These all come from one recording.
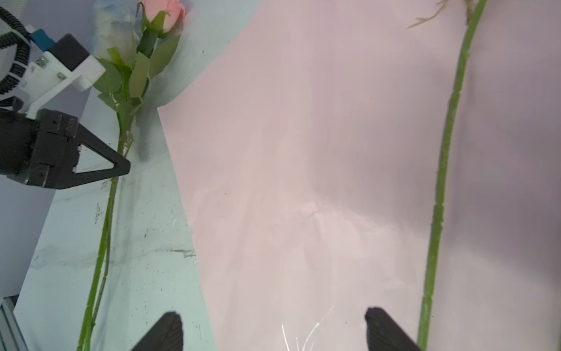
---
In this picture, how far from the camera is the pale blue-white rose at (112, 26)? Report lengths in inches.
14.6 inches
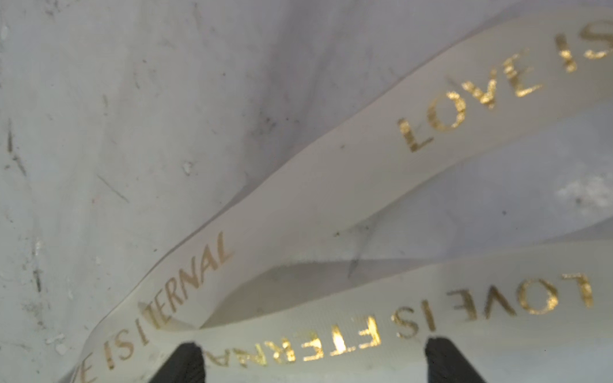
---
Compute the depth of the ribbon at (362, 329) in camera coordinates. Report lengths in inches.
4.7 inches
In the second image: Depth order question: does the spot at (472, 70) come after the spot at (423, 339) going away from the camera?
no
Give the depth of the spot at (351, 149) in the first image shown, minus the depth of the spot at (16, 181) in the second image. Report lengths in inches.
2.8 inches
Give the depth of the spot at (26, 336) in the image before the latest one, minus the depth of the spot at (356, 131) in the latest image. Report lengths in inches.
12.8 inches
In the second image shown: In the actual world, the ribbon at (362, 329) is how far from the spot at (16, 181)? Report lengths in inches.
5.1 inches
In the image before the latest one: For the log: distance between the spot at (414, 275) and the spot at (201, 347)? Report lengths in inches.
7.8 inches
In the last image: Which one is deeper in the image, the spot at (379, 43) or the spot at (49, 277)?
the spot at (49, 277)
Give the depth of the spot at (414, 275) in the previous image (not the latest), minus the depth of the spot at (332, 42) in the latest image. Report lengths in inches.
3.2 inches
